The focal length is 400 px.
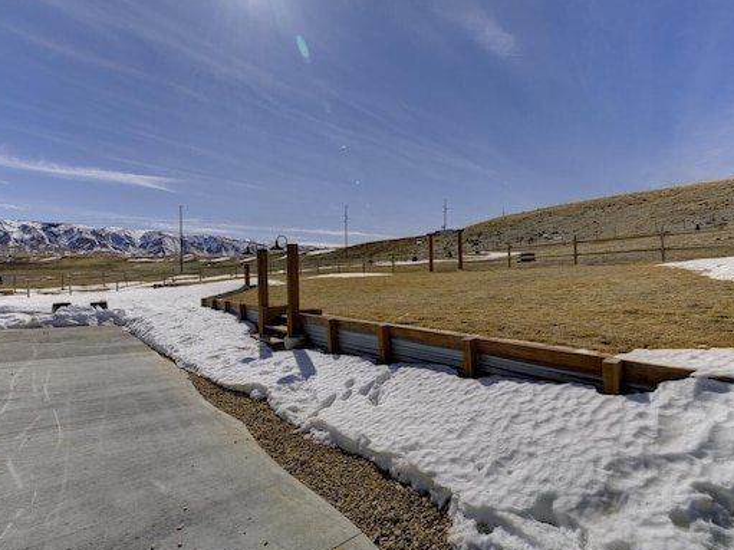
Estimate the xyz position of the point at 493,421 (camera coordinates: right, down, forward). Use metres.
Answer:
(1.15, 1.33, 3.58)

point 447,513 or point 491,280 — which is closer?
point 447,513

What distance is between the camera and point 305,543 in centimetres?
273

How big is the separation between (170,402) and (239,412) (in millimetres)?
1105

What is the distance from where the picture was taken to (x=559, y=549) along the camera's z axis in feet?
7.78

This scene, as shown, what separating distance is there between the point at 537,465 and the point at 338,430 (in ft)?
6.91

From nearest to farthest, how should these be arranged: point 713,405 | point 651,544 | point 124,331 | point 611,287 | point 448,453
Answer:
point 651,544
point 713,405
point 448,453
point 611,287
point 124,331

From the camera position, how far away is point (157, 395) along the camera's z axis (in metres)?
6.00

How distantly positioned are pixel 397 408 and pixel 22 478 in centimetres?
340

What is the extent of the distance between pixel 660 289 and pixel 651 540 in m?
6.12

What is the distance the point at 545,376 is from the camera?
12.6ft

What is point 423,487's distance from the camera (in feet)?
10.7

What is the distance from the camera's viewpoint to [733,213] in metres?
31.3

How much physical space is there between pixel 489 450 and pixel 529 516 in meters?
0.68

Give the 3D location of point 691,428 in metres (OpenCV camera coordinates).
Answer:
(2.27, 1.08, 2.66)

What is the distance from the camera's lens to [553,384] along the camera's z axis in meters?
3.70

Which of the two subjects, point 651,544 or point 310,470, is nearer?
point 651,544

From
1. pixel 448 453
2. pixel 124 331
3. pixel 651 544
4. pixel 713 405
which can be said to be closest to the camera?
pixel 651 544

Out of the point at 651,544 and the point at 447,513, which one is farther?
the point at 447,513

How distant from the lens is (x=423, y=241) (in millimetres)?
45808

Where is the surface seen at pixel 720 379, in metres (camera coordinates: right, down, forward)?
(2.69, 0.80, 2.88)

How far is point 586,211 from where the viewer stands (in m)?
45.3

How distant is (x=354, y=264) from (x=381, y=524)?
34106 millimetres
